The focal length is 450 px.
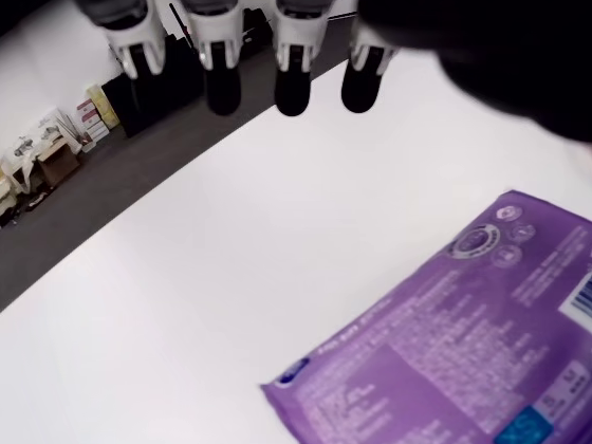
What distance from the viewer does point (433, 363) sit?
0.10 meters

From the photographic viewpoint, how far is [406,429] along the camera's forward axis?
0.303ft

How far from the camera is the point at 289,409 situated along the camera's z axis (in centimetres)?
11.6

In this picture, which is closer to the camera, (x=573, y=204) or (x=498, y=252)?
(x=498, y=252)

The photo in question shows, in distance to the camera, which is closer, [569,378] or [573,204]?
[569,378]

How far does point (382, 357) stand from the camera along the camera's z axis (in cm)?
11.4

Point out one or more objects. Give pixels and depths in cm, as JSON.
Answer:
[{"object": "tissue pack", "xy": [474, 348], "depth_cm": 10.1}]

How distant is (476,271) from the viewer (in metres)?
0.12

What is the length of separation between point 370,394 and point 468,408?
0.03 metres

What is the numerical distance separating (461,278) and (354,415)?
1.99 inches

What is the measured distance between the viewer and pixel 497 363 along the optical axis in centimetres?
9.4

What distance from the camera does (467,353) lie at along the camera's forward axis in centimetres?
10.1

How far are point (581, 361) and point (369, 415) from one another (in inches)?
2.20

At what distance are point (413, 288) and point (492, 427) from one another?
0.06 m

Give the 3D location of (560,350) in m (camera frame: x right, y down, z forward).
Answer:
(0.065, 0.031, 0.088)

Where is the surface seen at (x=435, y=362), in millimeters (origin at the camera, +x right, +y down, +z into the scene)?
(36, 35, 104)

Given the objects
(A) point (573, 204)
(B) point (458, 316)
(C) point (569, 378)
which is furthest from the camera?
(A) point (573, 204)

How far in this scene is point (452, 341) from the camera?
0.11 m
